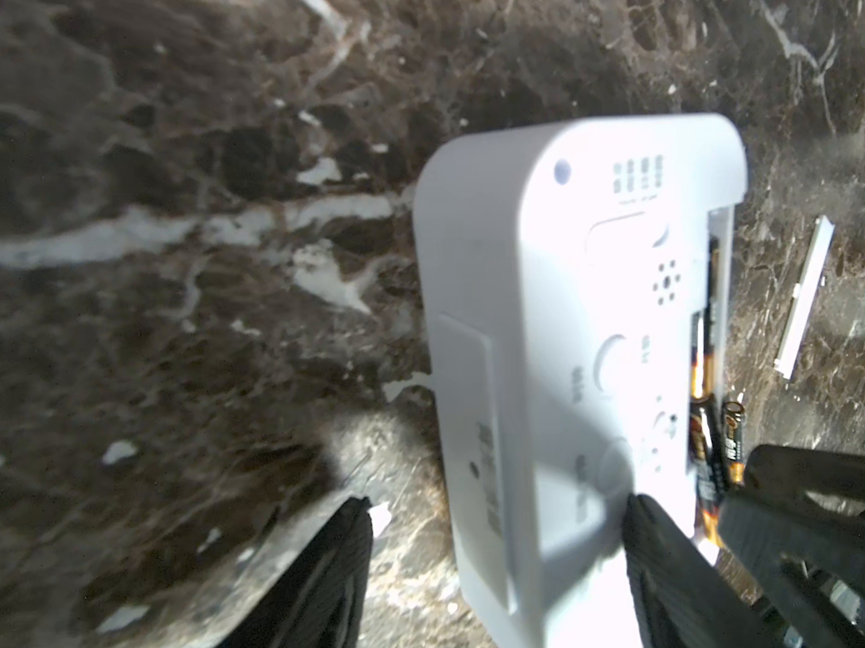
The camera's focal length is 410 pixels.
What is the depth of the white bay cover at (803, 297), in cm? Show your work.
Physical span ~ 9.9 cm
Opposite edges: (780, 375), (828, 218)
Apparent span = sqrt((828 - 780)**2 + (375 - 218)**2) = 164 px
Distance from the camera = focal length * physical span / apparent span = 410 * 9.9 / 164 = 24.8 cm
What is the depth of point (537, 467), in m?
0.076
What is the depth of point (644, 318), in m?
0.087
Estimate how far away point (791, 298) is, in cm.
25.3
